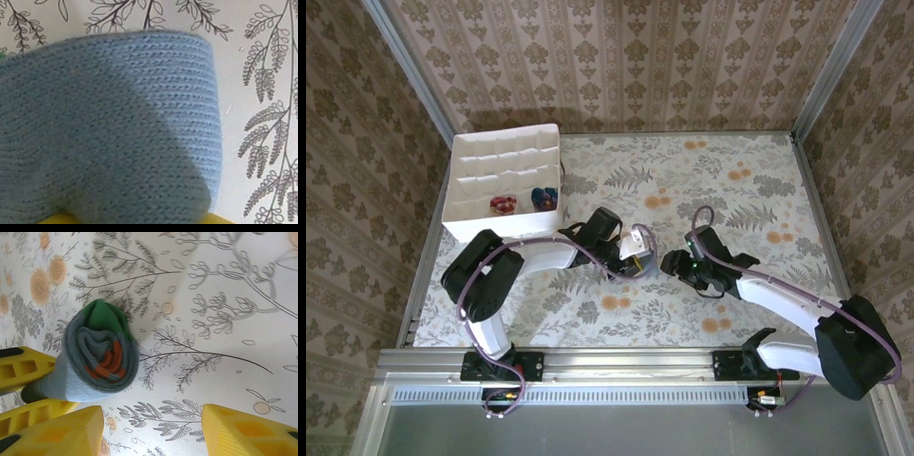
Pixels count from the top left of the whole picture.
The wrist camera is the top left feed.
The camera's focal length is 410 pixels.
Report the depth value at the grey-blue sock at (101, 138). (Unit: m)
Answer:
0.079
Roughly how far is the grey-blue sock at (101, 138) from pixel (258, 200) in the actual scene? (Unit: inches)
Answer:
3.1
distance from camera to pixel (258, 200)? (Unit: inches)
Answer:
5.5
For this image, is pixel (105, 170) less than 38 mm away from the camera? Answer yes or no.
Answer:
No.
